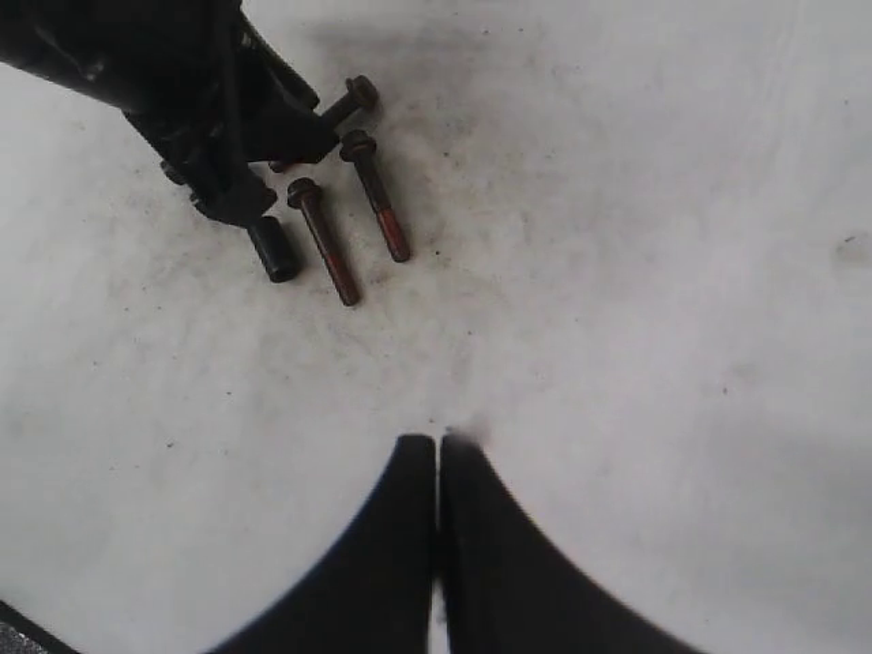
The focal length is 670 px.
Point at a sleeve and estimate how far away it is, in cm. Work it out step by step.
Pixel: (274, 248)
Opposite edges: (259, 257), (290, 241)
Apparent size = √((290 − 259)² + (257 − 241)²) = 35 px
Real size ≈ 1.9 cm
Distance = focal length × real size ÷ apparent size = 670 × 1.9 ÷ 35 = 36.4 cm
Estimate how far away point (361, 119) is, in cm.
36.9
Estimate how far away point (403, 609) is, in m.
0.067
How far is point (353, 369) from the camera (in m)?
0.344
